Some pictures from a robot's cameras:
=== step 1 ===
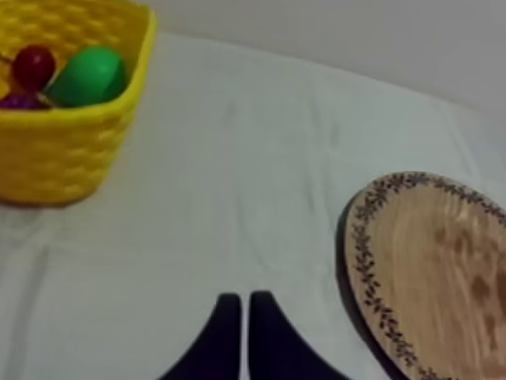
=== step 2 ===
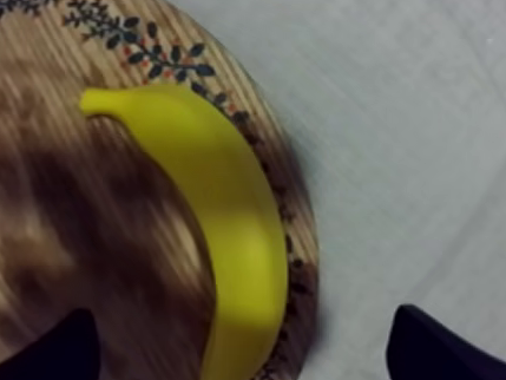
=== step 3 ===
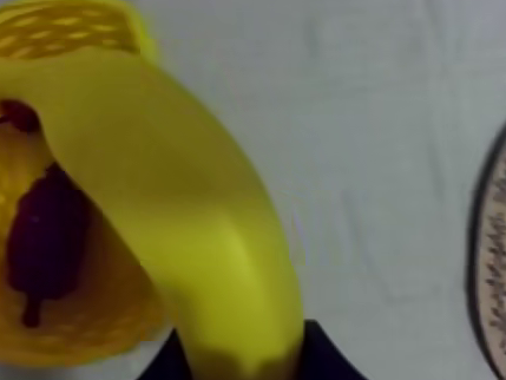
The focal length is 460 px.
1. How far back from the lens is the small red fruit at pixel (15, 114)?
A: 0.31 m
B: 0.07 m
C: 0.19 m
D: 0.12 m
A: 0.31 m
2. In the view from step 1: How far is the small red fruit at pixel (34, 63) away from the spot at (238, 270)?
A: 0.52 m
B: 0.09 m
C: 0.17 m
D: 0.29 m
D: 0.29 m
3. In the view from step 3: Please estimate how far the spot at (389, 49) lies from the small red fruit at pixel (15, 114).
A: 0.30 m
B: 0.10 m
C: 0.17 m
A: 0.30 m
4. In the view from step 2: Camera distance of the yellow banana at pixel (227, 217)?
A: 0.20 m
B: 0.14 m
A: 0.20 m
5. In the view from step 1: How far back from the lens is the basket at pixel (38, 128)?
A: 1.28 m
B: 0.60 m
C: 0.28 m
C: 0.28 m
